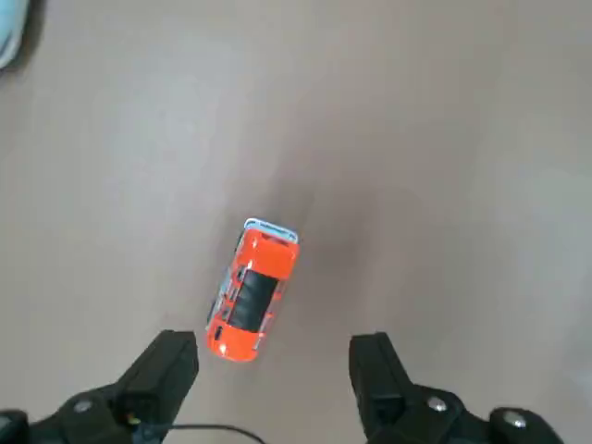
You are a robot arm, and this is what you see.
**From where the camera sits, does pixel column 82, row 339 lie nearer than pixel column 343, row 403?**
Yes.

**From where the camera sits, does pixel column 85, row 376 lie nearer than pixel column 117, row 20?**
No.

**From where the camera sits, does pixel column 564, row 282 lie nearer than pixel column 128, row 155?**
No.

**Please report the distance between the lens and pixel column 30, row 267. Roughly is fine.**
Around 307 millimeters.

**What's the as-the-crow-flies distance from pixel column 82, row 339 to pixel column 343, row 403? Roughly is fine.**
Around 267 millimeters.

